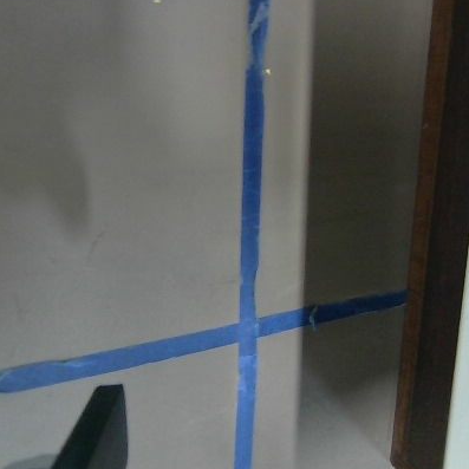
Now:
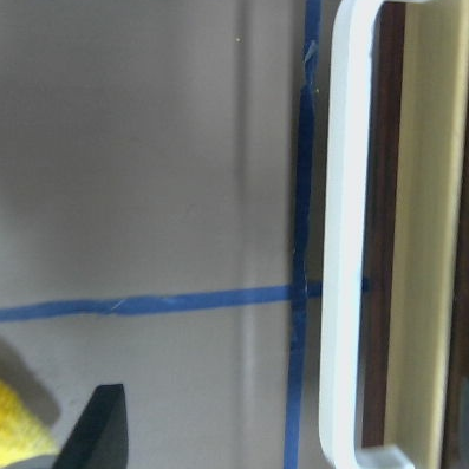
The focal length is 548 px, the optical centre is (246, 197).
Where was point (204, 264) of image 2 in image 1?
[122, 311]
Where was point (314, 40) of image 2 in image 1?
[263, 4]
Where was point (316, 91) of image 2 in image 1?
[266, 72]
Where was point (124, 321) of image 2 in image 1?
[10, 401]
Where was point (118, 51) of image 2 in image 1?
out of view
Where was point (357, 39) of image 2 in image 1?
moved
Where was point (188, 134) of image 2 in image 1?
[89, 137]
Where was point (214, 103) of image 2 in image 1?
[126, 92]
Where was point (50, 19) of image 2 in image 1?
out of view
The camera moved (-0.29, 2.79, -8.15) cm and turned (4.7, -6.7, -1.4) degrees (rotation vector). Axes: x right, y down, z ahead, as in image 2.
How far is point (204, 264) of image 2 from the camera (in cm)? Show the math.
In image 1: (122, 311)
Lens distortion: small
Corrected for the turn = (122, 311) rotated by (-4.7, 6.7, 1.4) degrees = (183, 354)
Parallax in y = 354 − 264 = 90 px
Pixels from centre = 354 − 197 = 157 px
Depth = (focal length × move down − pixels from centre × move ahead) / parallax = (548 × 2.79 − 157 × (-8.15)) / 90 = (1528.92 − (-1279.55)) / 90 = 2808.47 / 90 = 31.2 cm
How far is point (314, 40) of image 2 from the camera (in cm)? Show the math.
In image 1: (263, 4)
Lens distortion: small
Corrected for the turn = (263, 4) rotated by (-4.7, 6.7, 1.4) degrees = (331, 53)
Parallax in x = 331 − 314 = 17 px
Pixels from centre = 331 − 246 = 85 px
Depth = (focal length × move right − pixels from centre × move ahead) / parallax = (548 × (-0.29) − 85 × (-8.15)) / 17 = (-158.92 − (-692.75)) / 17 = 533.83 / 17 = 31.4 cm
